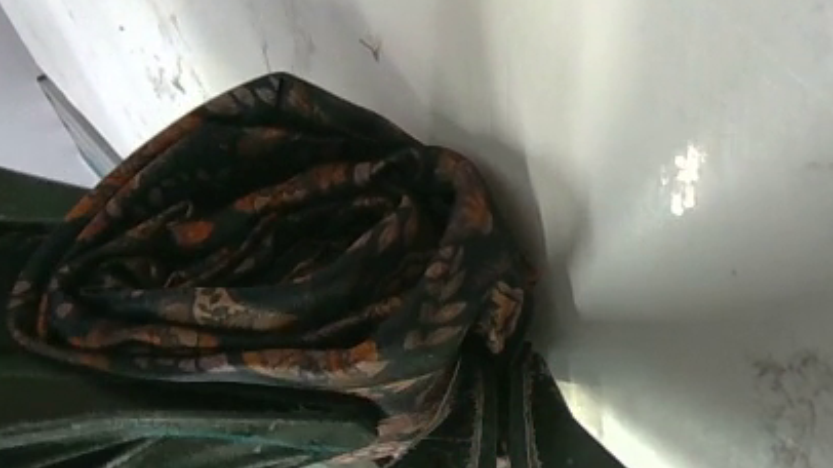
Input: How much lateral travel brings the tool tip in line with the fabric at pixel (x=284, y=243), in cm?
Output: left by 3.7 cm
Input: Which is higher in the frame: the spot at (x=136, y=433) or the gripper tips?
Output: the gripper tips
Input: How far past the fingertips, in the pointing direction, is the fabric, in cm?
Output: 0.8 cm
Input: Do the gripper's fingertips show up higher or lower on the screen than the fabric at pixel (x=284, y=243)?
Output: lower
